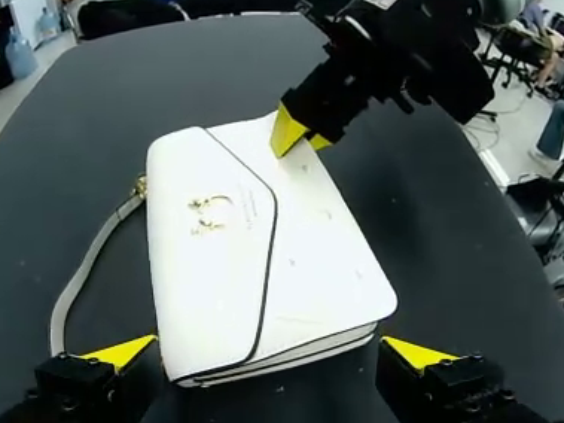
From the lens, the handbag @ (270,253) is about 18.7 cm away.
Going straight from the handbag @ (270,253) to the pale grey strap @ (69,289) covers 17.5 cm.
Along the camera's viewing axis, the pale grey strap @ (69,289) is 21.2 cm out.
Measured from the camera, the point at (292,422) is 17.0 cm away.
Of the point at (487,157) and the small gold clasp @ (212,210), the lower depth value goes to the small gold clasp @ (212,210).
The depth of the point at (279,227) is 20.0 cm.
